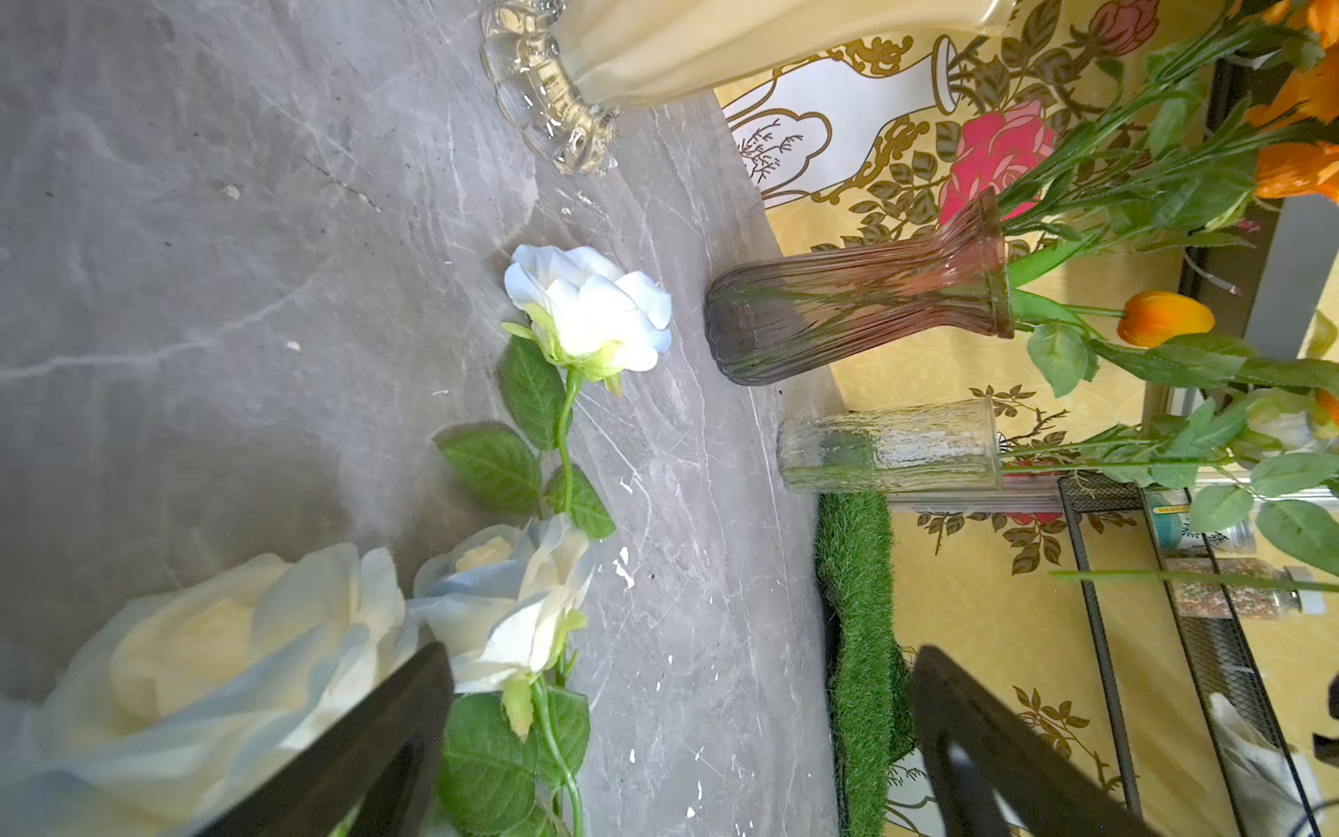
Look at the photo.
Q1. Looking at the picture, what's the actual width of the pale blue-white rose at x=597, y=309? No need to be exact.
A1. 2 in.

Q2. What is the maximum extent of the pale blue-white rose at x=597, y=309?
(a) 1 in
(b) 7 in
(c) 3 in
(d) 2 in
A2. c

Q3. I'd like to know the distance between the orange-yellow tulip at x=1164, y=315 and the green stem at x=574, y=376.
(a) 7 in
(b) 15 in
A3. b

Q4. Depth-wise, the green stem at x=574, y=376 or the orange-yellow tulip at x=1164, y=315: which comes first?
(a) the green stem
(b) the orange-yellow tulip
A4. a

